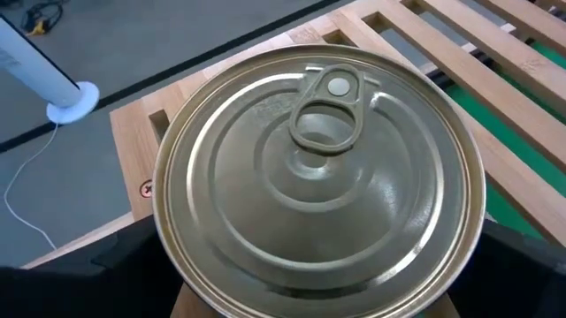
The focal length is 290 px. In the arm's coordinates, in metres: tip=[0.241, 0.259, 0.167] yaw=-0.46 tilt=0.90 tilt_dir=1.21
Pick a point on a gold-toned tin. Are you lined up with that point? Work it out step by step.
Gold-toned tin: pixel (318, 177)
Where the gripper would land if lowered vertically: (311, 211)
Offset right in the picture ≈ 0.004 m
Offset up in the picture ≈ -0.003 m
Picture right, in the arm's axes = (cos(yaw), sin(yaw)) = (cos(-0.46), sin(-0.46)) = (0.896, -0.444)
Picture up, in the arm's axes = (-sin(yaw), cos(yaw)) = (0.444, 0.896)
Move = offset right · picture right + offset up · picture up = 0.004 · (0.896, -0.444) + (-0.003) · (0.444, 0.896) = (0.002, -0.004) m
Goal = tip + move = (0.241, 0.259) + (0.002, -0.004) = (0.243, 0.255) m
Distance to move = √(0.002² + (-0.004)²) = 0.004 m
Lined up (within 0.02 m)? 0.004 < 0.02, so yes
